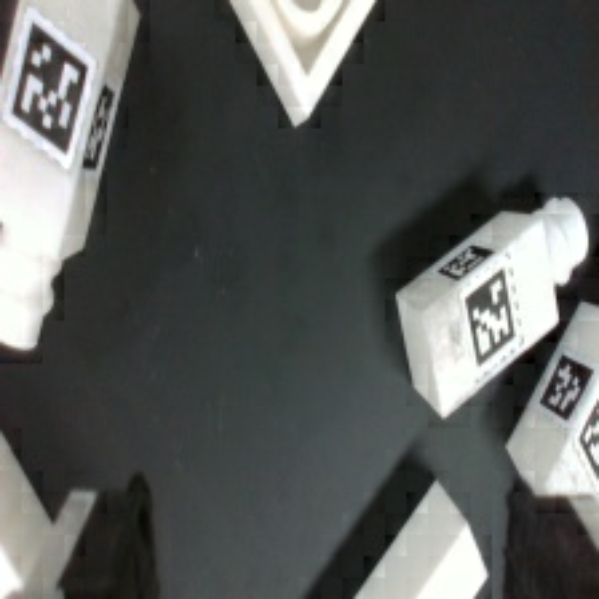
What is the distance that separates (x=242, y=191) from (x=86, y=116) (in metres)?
0.066

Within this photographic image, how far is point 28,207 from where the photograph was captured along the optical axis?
15.2 centimetres

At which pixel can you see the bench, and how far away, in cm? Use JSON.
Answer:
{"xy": [242, 295], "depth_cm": 19.9}

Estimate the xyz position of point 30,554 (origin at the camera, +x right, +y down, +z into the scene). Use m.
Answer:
(-0.112, 0.060, 0.174)

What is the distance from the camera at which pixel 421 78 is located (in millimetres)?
208

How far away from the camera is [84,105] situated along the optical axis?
154 mm

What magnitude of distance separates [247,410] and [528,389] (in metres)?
0.154

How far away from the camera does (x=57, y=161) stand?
6.01 inches

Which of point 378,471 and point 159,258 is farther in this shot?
point 378,471

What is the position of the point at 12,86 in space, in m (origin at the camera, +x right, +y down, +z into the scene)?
(-0.102, -0.041, 0.148)

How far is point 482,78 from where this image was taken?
0.703 feet

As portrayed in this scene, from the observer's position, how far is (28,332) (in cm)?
16.2

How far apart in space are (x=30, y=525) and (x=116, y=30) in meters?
0.122

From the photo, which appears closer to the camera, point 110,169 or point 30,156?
point 30,156

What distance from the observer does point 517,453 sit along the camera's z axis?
224 mm

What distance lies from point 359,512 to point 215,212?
113 millimetres

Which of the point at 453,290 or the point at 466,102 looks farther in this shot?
the point at 466,102

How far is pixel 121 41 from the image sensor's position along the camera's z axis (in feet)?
0.548
